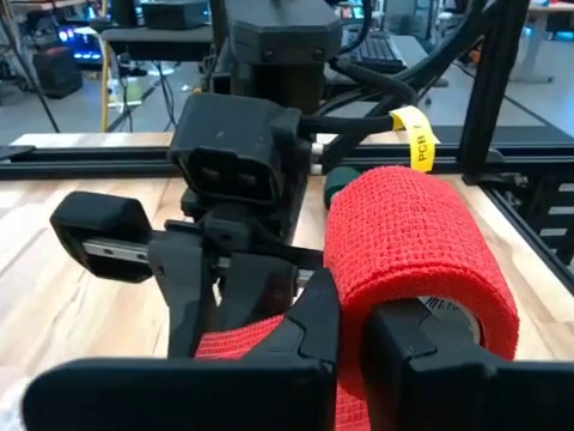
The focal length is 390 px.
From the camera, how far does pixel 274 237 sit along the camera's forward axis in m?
0.211

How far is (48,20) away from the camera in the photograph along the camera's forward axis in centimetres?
383.6

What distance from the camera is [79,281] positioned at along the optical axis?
0.405 m

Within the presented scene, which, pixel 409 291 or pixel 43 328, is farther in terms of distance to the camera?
pixel 43 328

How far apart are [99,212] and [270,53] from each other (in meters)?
0.118

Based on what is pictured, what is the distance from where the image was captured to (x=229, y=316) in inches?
7.48

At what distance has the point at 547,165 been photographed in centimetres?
58.1

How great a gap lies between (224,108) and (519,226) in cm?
44.5

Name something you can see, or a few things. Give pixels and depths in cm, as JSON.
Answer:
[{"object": "thick cylinder", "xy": [421, 246], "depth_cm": 8.7}]

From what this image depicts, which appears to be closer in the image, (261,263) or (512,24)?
(261,263)

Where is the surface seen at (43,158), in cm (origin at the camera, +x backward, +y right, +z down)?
(-62.5, -38.0, -8.9)

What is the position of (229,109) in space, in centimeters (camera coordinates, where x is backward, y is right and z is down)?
(-17.2, -2.5, -4.6)

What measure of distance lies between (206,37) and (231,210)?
31.57 inches

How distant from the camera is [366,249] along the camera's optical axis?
0.300 ft

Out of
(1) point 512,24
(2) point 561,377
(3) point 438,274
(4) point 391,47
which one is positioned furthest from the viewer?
(4) point 391,47

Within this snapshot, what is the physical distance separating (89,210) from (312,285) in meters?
0.157

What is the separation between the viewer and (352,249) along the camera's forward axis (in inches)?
3.73

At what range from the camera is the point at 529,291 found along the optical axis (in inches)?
14.76
